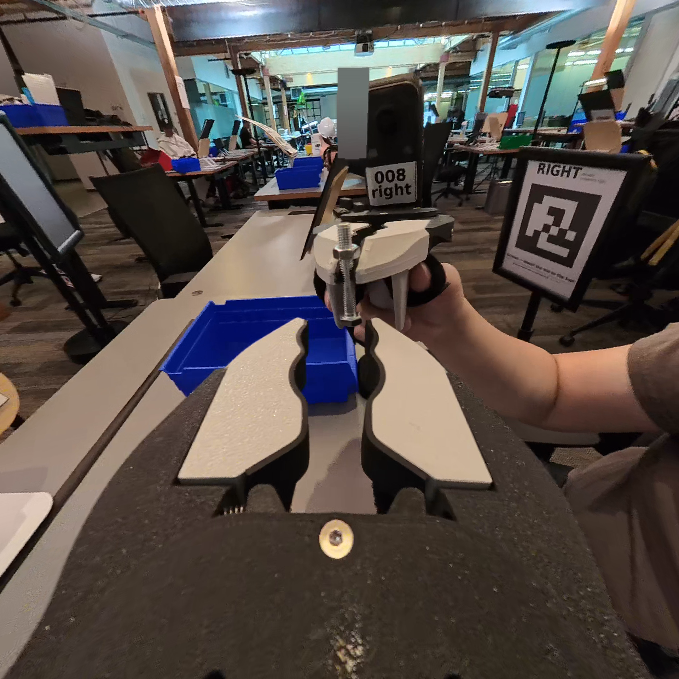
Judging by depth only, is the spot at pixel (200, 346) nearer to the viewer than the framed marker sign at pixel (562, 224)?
yes
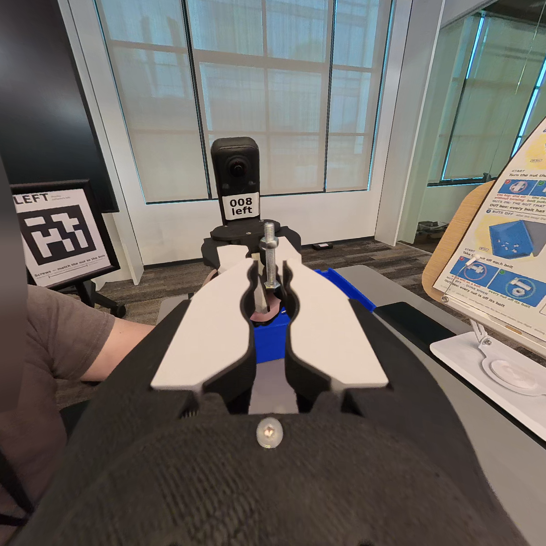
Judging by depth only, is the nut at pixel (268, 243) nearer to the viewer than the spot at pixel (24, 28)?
yes
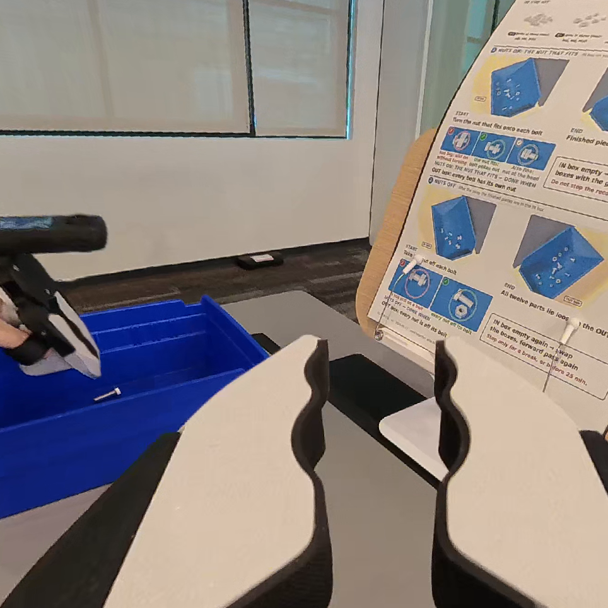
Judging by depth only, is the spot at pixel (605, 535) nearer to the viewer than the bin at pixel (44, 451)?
yes
